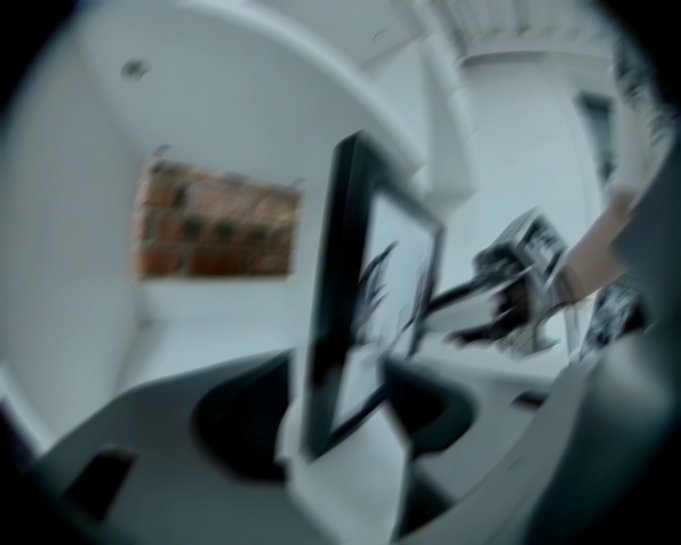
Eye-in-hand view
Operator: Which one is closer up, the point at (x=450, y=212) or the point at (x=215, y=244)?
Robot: point at (x=215, y=244)
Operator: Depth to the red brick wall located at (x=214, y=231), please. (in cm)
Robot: 27.6
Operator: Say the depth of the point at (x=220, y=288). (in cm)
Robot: 23.8
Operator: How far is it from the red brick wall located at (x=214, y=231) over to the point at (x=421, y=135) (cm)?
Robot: 36.1
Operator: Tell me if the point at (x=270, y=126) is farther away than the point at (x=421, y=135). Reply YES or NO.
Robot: NO
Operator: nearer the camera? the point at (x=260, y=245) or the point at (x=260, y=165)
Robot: point at (x=260, y=165)
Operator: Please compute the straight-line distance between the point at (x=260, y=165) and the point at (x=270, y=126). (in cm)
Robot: 9.1
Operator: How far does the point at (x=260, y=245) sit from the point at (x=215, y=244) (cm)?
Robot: 9.6
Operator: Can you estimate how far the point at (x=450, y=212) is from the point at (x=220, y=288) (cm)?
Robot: 91.5
